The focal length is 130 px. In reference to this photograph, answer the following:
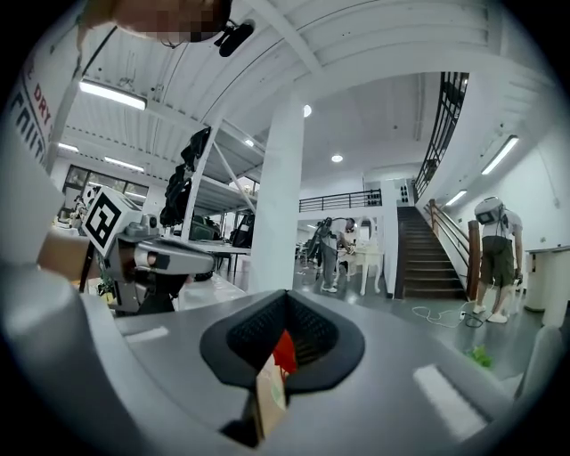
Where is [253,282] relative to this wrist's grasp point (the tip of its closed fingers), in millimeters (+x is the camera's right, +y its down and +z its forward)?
(-233, 353, 759)

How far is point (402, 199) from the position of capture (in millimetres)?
5847

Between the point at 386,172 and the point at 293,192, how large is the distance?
22.925 feet

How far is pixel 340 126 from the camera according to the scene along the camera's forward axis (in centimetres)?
435.0

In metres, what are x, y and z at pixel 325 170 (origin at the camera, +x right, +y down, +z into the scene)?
(2.015, -2.891, 6.872)

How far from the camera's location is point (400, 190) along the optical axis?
5928 mm

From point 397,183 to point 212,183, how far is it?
8204mm

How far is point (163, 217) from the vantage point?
116.6 centimetres

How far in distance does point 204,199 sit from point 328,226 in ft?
6.294

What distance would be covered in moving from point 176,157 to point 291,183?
348.4 centimetres

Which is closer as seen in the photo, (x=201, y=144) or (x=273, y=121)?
(x=201, y=144)

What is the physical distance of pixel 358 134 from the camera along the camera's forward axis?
179.06 inches

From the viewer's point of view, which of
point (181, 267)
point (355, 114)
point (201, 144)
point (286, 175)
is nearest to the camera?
point (181, 267)

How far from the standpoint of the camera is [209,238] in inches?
47.69

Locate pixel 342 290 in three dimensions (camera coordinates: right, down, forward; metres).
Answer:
(1.055, 1.309, 2.363)

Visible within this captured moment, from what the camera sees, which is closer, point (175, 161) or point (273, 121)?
point (273, 121)

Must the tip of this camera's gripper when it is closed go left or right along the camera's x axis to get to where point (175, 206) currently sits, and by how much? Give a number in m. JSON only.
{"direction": "left", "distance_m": 0.610}

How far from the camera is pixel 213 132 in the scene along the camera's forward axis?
0.723m

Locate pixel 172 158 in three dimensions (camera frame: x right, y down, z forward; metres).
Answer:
(-2.943, -1.670, 2.578)

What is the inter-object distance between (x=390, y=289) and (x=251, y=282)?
229.3 centimetres

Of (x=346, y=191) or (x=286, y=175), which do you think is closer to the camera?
(x=286, y=175)

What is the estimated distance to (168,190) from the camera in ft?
5.186

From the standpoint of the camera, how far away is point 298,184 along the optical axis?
3.524 feet

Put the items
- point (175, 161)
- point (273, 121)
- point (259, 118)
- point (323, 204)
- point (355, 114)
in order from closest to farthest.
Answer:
point (273, 121) < point (259, 118) < point (175, 161) < point (355, 114) < point (323, 204)

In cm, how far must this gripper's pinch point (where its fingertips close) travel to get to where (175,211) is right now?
79.9

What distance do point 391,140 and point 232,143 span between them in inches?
258.11

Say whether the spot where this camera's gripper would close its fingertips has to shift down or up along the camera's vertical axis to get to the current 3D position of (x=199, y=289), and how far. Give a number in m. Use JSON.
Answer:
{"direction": "down", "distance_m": 0.514}
